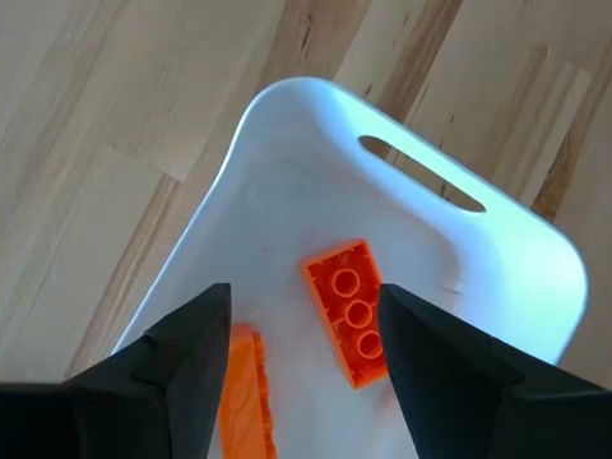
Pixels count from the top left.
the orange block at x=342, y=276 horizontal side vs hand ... right
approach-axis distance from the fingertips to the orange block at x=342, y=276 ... 0.080 metres
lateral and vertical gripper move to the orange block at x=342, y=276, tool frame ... 0.022 metres right, 0.030 metres down
